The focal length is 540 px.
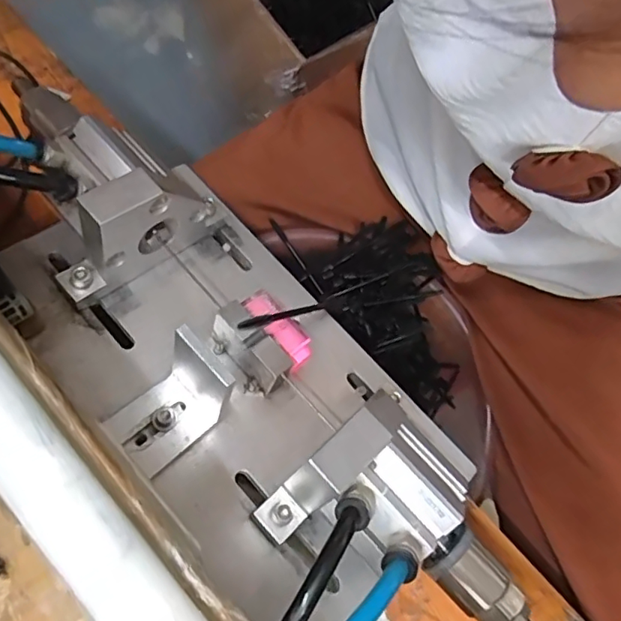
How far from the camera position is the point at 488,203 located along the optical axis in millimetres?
353

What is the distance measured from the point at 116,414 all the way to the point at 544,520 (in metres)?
0.337

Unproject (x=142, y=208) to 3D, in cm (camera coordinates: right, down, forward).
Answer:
(-8.5, -5.1, 27.6)

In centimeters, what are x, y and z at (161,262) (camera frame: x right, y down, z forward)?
(-9.2, -3.0, 33.6)

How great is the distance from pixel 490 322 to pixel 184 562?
368 millimetres

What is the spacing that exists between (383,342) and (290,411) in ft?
0.725

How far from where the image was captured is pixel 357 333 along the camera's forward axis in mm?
510

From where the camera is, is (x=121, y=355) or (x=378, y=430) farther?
(x=121, y=355)

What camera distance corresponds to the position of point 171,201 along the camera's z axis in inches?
11.48

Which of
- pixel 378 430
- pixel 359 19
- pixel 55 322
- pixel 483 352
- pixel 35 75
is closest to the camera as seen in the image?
pixel 378 430

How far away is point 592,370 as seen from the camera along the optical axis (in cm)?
44.2

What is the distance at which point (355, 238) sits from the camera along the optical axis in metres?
0.551

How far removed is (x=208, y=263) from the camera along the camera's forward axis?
346 millimetres

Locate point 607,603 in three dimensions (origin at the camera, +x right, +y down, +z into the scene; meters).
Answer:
(0.211, 0.208, 0.387)

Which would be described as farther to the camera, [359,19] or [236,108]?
[359,19]

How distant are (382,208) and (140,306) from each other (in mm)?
305

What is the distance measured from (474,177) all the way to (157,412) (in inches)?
9.76

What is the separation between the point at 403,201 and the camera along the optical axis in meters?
0.504

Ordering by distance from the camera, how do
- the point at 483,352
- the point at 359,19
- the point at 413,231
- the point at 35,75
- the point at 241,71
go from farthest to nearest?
the point at 359,19 > the point at 241,71 > the point at 413,231 > the point at 483,352 > the point at 35,75

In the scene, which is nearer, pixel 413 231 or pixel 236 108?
pixel 413 231

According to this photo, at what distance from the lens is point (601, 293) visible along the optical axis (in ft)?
1.457

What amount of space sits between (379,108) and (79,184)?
0.300 m

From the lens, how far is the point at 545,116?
0.257 m
